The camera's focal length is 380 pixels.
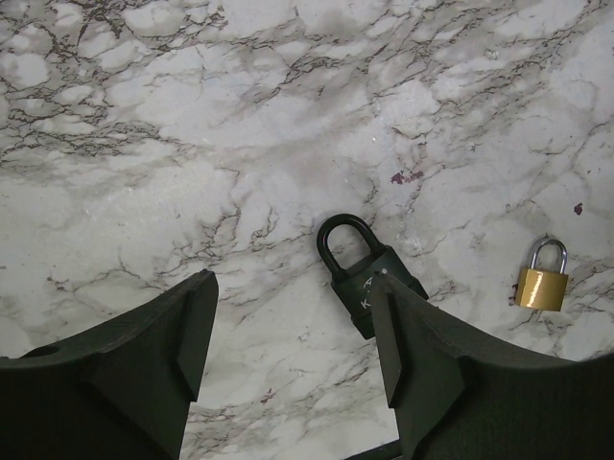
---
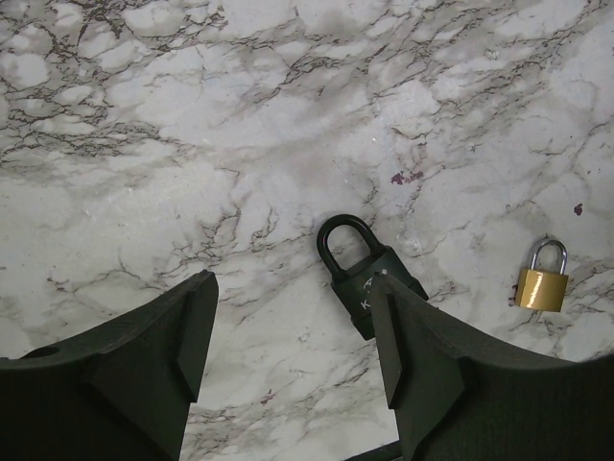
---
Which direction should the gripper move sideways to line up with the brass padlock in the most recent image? right
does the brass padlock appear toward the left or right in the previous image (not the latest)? right
